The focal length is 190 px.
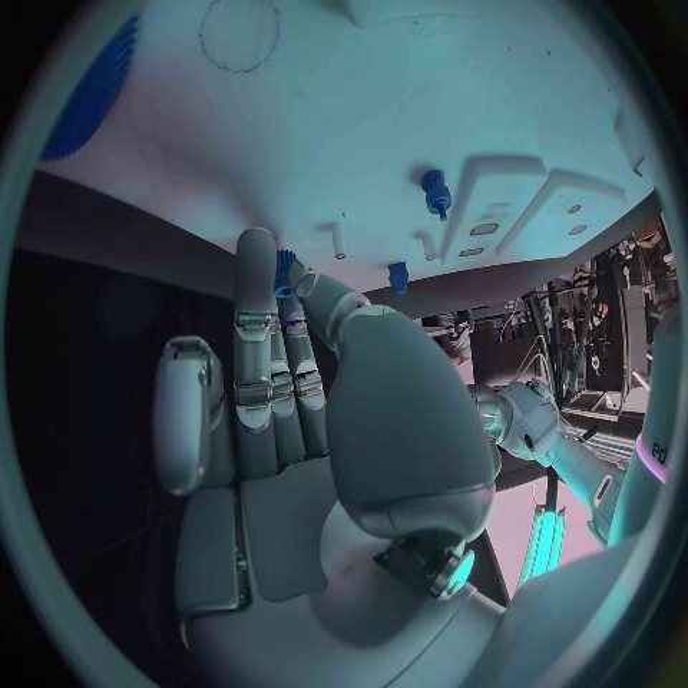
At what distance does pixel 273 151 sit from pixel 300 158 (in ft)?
0.042

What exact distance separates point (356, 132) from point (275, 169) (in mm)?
39

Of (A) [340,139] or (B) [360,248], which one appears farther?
(B) [360,248]

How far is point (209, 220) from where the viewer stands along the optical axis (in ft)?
0.297

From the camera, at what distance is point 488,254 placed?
0.528 feet

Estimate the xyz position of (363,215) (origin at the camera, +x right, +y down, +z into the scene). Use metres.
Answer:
(0.016, -0.068, 0.116)

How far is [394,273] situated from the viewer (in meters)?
0.187

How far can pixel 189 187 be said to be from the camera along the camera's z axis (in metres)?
0.065

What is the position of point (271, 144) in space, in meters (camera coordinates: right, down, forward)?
(-0.028, -0.067, 0.061)

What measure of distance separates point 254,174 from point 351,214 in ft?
0.209

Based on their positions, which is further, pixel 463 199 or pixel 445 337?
pixel 445 337

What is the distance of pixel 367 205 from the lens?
108 millimetres

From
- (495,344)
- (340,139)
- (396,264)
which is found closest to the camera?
(340,139)

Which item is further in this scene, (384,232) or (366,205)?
(384,232)

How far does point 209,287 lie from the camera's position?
0.598 feet

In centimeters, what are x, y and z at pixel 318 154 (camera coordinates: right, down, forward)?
(-0.9, -6.8, 7.0)

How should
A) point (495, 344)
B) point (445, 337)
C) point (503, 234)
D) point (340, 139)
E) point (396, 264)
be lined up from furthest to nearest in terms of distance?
1. point (445, 337)
2. point (495, 344)
3. point (396, 264)
4. point (503, 234)
5. point (340, 139)

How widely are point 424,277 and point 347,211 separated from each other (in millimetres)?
163

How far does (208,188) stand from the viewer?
71mm

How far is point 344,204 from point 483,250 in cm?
14.6

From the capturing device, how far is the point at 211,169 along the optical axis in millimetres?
62

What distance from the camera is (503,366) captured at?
1095 mm

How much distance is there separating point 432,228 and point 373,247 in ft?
0.168
